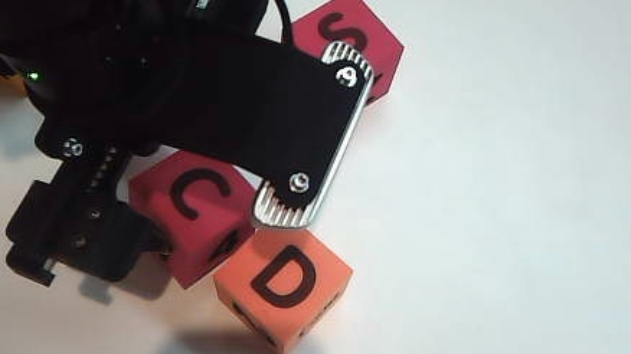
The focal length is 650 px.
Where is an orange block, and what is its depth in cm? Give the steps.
Location: (283, 279)
Endpoints: (245, 245), (320, 317)
Size in pixels = sqrt((320 - 245)^2 + (317 - 245)^2) = 104 px
Actual size: about 5.2 cm
Distance from the camera = focal length * actual size / size in pixels = 650 * 5.2 / 104 = 32.5 cm
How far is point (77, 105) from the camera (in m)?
0.235
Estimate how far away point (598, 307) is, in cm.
37.5
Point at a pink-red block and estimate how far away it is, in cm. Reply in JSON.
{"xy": [343, 19], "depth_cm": 38.0}
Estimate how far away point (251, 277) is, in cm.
32.5
